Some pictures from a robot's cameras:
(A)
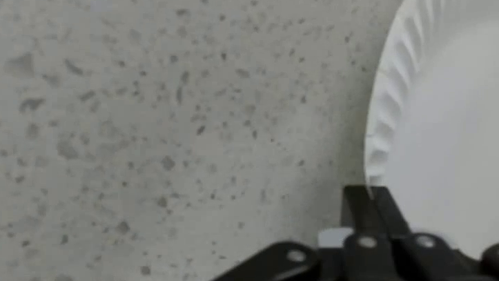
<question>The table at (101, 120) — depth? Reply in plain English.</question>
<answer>Close to 11.7 centimeters.</answer>
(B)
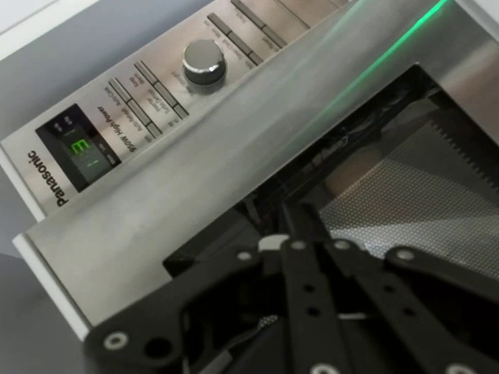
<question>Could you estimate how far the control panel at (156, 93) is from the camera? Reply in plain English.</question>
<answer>Depth: 25.0 centimeters.</answer>
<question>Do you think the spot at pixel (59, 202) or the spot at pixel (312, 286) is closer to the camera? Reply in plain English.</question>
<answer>That's the spot at pixel (312, 286).</answer>
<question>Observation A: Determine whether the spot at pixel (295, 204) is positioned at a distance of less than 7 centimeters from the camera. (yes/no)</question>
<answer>No</answer>
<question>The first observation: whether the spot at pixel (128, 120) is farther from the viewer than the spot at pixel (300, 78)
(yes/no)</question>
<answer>No</answer>
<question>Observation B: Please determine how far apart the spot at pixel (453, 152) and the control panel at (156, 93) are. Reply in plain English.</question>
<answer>Close to 18.8 centimeters.</answer>
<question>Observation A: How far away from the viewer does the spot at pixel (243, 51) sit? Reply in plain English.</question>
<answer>About 13.7 centimeters.</answer>
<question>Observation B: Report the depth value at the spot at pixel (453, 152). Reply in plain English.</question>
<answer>It's roughly 23.4 centimeters from the lens.</answer>
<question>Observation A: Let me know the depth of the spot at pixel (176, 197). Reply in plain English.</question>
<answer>13.4 centimeters or so.</answer>
